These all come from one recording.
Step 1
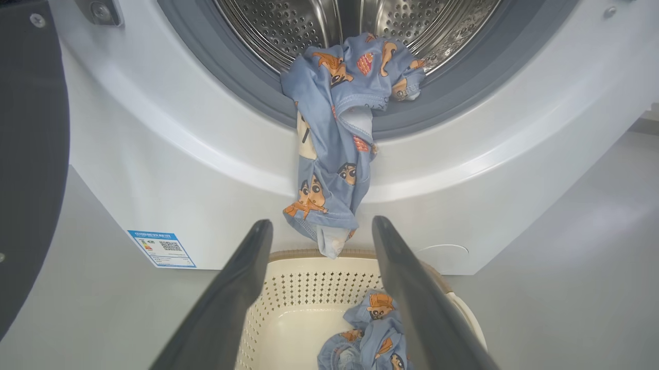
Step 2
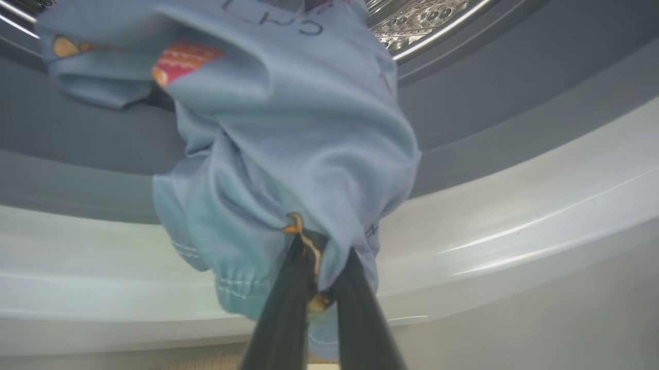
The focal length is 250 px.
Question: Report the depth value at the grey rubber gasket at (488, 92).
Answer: The depth is 9.8 cm.

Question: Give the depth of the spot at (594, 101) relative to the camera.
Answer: Depth: 7.4 cm.

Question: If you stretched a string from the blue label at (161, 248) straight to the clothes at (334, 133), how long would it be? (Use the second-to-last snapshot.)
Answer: About 32.3 cm.

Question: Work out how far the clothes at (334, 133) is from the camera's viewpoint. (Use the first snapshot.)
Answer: Around 23.7 cm.

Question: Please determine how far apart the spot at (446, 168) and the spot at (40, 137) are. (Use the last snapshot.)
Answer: My estimate is 15.2 cm.

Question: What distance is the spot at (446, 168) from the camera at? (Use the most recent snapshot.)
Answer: About 9.8 cm.

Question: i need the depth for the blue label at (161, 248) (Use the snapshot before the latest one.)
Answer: 37.4 cm or so.

